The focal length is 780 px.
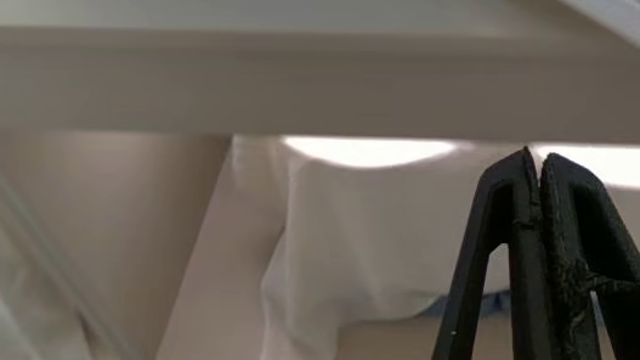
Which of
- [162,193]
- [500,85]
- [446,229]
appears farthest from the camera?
[162,193]

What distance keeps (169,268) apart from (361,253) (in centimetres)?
25.9

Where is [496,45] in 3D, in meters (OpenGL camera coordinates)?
(0.104, 0.079, -0.461)

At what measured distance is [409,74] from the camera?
49.6 centimetres

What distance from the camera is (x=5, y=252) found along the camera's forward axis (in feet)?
3.038

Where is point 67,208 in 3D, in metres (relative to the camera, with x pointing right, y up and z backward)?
(-0.225, -0.028, -0.779)

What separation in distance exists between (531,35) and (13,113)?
14.66 inches

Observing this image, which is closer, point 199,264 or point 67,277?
point 67,277

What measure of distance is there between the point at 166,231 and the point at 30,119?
363 mm

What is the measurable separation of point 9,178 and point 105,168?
0.454 ft

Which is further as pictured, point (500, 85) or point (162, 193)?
point (162, 193)

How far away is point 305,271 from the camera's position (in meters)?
0.859

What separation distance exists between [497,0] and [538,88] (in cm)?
5.9

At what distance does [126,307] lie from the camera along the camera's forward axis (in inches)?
34.88

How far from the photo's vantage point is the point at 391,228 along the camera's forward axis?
796mm

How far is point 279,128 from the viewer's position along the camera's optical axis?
56.3cm

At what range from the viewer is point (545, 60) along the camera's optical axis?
1.512 ft

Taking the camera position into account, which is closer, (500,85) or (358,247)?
(500,85)

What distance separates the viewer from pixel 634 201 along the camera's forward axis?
2.227ft

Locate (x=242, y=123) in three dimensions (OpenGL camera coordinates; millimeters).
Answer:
(-51, 38, -568)

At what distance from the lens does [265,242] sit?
1.015m

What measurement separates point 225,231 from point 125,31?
0.543 metres

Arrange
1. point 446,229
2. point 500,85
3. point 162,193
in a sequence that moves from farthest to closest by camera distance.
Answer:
point 162,193 > point 446,229 > point 500,85
